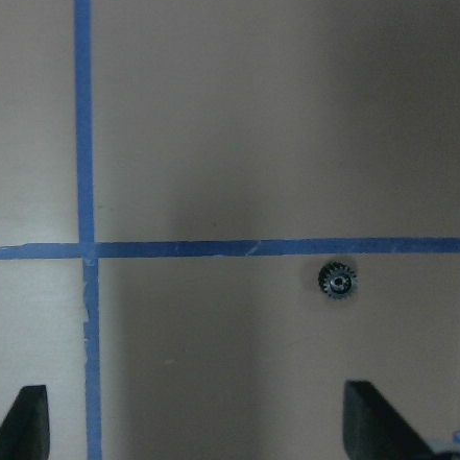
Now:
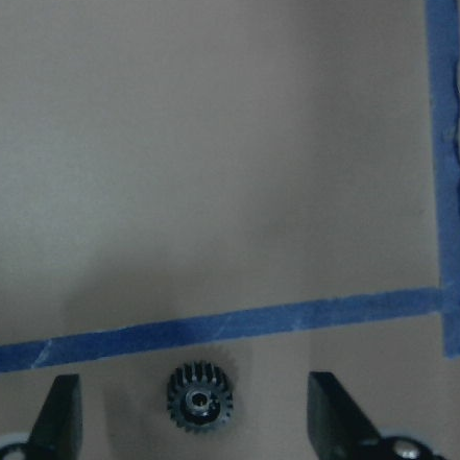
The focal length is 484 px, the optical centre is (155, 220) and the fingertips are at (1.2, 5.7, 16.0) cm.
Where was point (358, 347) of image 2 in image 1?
[424, 267]
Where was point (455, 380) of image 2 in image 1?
out of view
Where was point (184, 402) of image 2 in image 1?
[330, 282]
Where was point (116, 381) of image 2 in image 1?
[291, 268]
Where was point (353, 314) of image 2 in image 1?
[424, 247]
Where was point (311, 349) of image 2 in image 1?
[399, 265]
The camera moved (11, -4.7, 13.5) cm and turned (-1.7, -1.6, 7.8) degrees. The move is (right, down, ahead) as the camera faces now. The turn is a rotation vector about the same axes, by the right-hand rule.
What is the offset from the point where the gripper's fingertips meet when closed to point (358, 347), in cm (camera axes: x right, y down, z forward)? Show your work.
Same point in image 1: (424, 267)
Lens distortion: small
Corrected for the turn = (424, 267) rotated by (1.7, 1.6, -7.8) degrees = (445, 215)
Parallax in y = 215 - 347 = -132 px
Pixels from centre = 215 - 220 = -5 px
Depth = (focal length * move down - pixels from centre * move ahead) / parallax = (484 * (-4.7) - (-5) * 13.5) / (-132) = (-2274.8 - (-67.5)) / (-132) = -2207.3 / (-132) = 16.7 cm
Right of the camera = (x - centre x) * depth / focal length = (358 - 155) * 16.7 / 484 = 7.0 cm
Down from the camera = (y - centre y) * depth / focal length = (347 - 220) * 16.7 / 484 = 4.4 cm
From the fingertips = (right, down, depth) - fingertips = (7.0, 4.4, 16.7) - (1.2, 5.7, 16.0) = (5.8, -1.3, 0.7) cm
Is that point where the fingertips would close? no
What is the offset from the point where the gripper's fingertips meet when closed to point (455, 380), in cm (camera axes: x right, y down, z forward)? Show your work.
Same point in image 1: out of view, so can't triangulate
Depth ~ 16.5 cm
Right of the camera = (x - centre x) * depth / focal length = (455 - 155) * 16.5 / 484 = 10.2 cm
Down from the camera = (y - centre y) * depth / focal length = (380 - 220) * 16.5 / 484 = 5.5 cm
From the fingertips = (right, down, depth) - fingertips = (10.2, 5.5, 16.5) - (1.2, 5.7, 16.0) = (9.0, -0.2, 0.5) cm
Is that point where the fingertips would close? no
